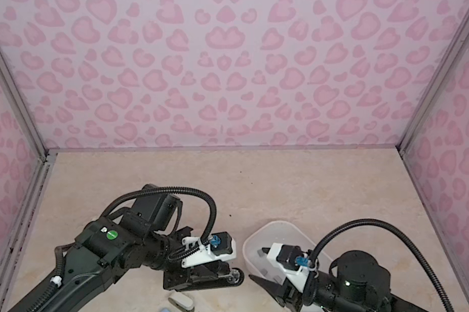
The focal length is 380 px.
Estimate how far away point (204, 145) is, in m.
1.260
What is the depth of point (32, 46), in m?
0.990
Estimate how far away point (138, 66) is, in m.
1.044
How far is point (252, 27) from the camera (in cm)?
96.5
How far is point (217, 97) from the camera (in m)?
1.126
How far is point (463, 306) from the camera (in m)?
0.910
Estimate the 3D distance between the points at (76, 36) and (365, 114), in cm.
86.7
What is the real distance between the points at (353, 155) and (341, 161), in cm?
4.5
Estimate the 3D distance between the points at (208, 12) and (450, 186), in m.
0.811
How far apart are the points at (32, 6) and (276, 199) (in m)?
0.810
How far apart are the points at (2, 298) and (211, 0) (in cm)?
89.8
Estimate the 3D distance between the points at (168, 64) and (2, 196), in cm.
59.4
